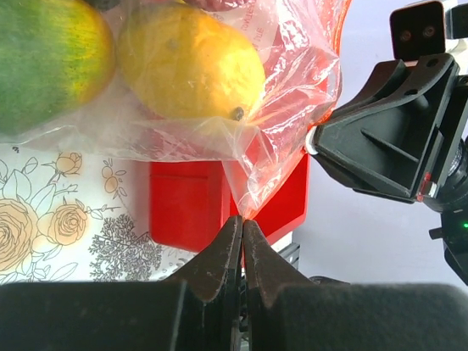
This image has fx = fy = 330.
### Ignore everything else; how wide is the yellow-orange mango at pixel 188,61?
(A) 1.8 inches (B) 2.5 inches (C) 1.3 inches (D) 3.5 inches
B

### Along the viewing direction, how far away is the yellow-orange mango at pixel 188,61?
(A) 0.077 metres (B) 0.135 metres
B

